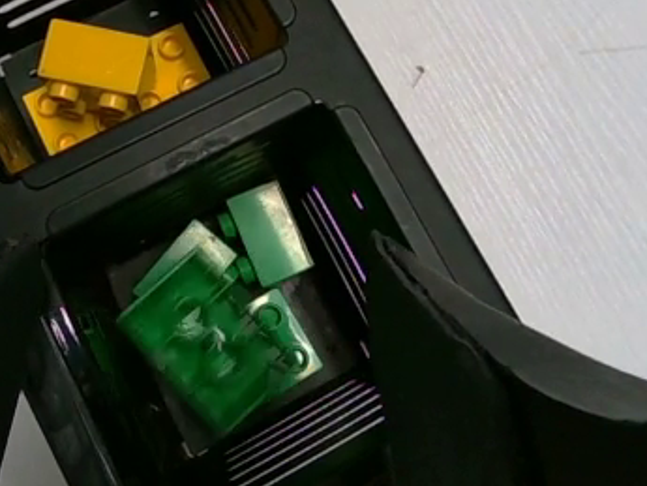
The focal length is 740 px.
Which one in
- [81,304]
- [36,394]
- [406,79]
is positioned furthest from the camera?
[406,79]

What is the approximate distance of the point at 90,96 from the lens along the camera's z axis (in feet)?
0.742

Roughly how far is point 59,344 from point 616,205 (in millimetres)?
251

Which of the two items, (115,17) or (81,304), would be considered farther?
(115,17)

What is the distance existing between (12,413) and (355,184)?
0.317ft

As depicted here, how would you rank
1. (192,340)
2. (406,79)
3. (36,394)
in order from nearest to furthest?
(36,394) < (192,340) < (406,79)

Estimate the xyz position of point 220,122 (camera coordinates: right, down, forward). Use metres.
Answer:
(-0.024, -0.028, 0.170)

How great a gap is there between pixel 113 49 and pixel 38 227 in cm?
7.9

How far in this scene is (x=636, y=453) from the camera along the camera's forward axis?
0.191 feet

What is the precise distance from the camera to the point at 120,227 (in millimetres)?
188

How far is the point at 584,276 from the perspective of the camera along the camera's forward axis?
322 mm

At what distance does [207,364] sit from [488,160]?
0.511 feet

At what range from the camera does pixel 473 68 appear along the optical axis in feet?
1.063

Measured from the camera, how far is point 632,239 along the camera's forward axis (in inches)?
12.90

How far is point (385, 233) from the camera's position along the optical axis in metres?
0.186

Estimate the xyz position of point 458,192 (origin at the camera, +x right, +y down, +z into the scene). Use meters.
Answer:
(0.056, -0.022, 0.317)

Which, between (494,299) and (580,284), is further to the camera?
(580,284)

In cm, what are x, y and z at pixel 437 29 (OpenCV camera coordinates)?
(5.0, -9.4, 32.3)

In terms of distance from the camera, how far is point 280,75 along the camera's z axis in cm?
17.3

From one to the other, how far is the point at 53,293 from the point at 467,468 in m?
0.102

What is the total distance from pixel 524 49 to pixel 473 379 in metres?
0.267

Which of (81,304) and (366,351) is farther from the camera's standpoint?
(366,351)

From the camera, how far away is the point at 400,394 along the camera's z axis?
12.9 cm
